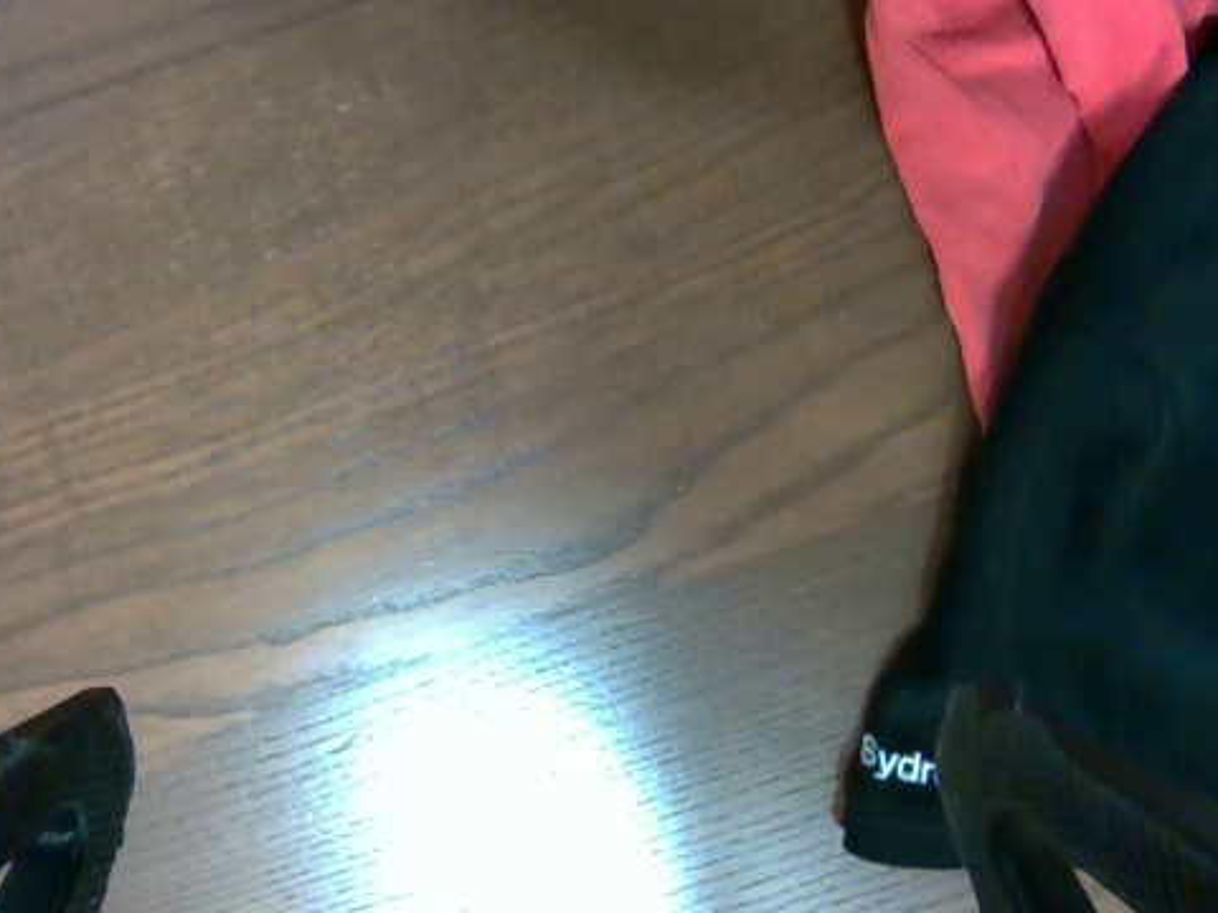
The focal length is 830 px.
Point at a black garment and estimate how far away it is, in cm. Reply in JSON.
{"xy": [1120, 607], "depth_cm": 23.4}
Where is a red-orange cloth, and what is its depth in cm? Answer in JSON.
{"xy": [1023, 84], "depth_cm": 22.2}
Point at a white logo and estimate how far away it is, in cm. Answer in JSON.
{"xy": [909, 764], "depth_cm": 25.0}
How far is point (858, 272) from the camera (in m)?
0.240
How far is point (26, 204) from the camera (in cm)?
24.5
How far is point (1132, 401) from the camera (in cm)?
22.1
